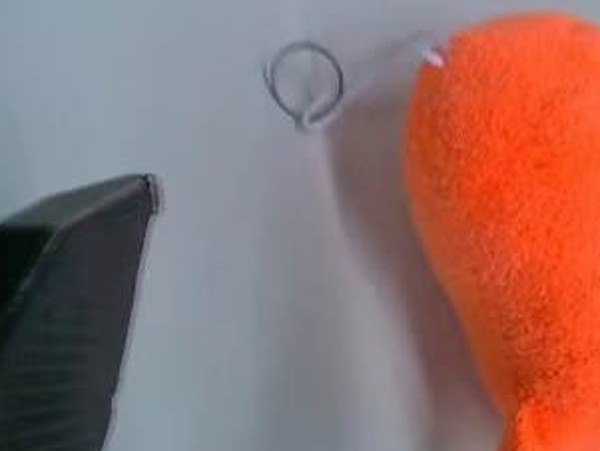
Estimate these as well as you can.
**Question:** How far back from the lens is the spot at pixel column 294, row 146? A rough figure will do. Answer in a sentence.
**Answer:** The camera depth at the spot at pixel column 294, row 146 is 20 cm.

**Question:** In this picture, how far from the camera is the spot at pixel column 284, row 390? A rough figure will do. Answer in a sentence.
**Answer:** Looking through the camera, the spot at pixel column 284, row 390 is about 18 cm away.

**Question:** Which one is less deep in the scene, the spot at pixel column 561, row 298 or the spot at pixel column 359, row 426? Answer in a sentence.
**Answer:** Of the spot at pixel column 561, row 298 and the spot at pixel column 359, row 426, the shallower in depth is the spot at pixel column 561, row 298.

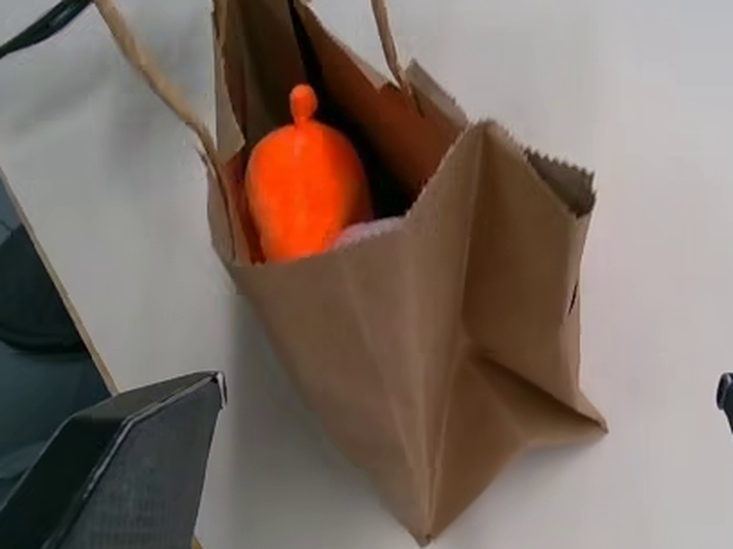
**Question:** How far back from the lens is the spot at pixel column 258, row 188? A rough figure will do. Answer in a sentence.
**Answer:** The camera depth at the spot at pixel column 258, row 188 is 23 cm.

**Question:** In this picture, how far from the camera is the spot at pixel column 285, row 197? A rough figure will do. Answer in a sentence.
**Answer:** Looking through the camera, the spot at pixel column 285, row 197 is about 23 cm away.

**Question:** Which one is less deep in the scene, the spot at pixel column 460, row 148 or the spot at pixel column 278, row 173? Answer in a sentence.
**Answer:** Of the spot at pixel column 460, row 148 and the spot at pixel column 278, row 173, the shallower in depth is the spot at pixel column 460, row 148.

